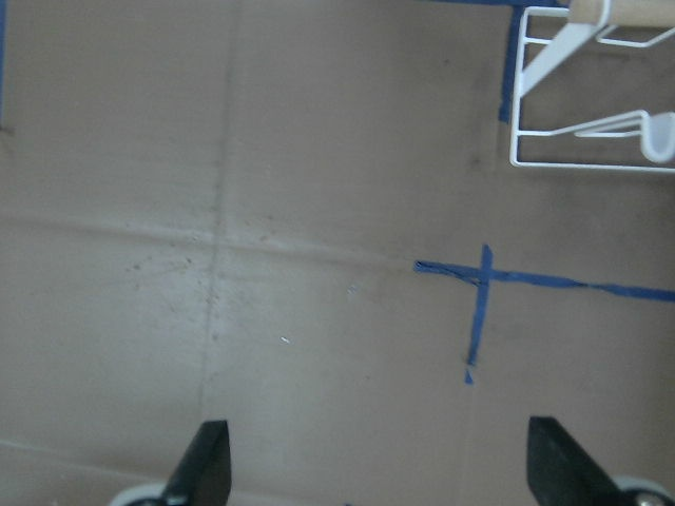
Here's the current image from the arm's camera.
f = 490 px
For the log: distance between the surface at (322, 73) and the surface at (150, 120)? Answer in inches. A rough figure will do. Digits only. 7
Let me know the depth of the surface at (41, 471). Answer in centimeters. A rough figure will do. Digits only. 50
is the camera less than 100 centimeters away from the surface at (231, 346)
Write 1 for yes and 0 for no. 1
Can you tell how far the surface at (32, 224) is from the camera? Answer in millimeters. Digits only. 487
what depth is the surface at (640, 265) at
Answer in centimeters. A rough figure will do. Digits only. 43
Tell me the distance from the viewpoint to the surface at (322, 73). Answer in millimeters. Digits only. 447
